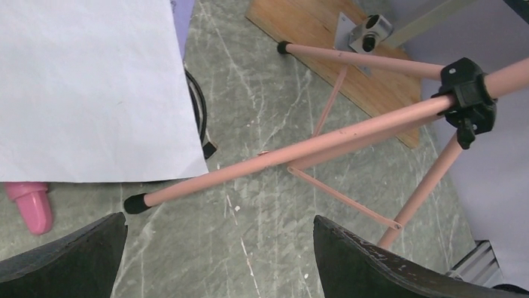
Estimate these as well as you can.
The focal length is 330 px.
<question>Considering only the vertical axis of the image, is the pink microphone down or up from the pink tripod music stand at (x=527, y=72)? Answer in JSON.</question>
<answer>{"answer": "down"}</answer>
<question>To reach the pink tripod music stand at (x=527, y=72), does the pink microphone need to go left or right, judging by the image? Answer in JSON.</question>
<answer>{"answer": "right"}</answer>
<question>What direction should the gripper shift laterally to get farther from the white page? Answer in JSON.</question>
<answer>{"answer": "right"}</answer>
<question>Relative to the photo, should the white page be pushed down or up so it arrives at the pink microphone? Answer in JSON.</question>
<answer>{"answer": "down"}</answer>
